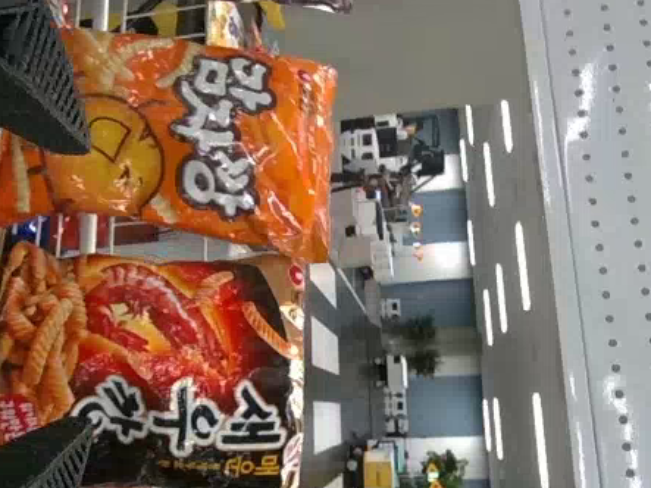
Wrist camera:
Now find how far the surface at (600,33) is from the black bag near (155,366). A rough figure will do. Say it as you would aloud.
thirty-nine centimetres
